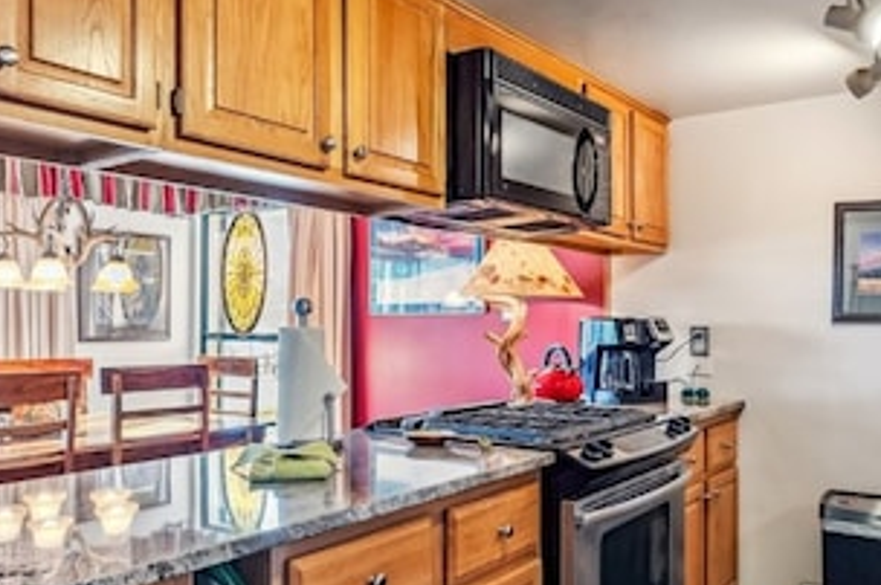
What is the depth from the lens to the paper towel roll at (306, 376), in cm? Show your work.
Opposite edges: (311, 326), (309, 440)
Actual size across the view ≈ 28.9 cm
Apparent size = √((311 − 309)² + (440 − 326)²) = 114 px
Focal length ≈ 830 px
Depth = focal length × actual size / apparent size = 830 × 28.9 / 114 = 210.4 cm
